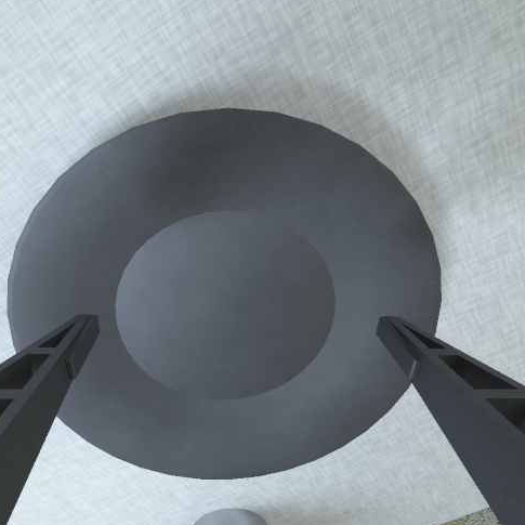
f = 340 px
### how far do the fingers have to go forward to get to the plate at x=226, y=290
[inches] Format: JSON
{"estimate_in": 2.5}

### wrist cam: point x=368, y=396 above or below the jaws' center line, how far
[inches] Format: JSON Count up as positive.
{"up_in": -3.4}

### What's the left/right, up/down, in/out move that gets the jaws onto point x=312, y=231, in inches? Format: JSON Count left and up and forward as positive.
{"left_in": -1.6, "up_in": 0.5, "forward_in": 2.5}

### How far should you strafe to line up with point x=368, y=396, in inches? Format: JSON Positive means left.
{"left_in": -3.2}

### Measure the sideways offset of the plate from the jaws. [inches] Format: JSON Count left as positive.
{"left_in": 0.1}

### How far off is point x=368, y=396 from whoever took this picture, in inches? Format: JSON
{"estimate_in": 8.0}

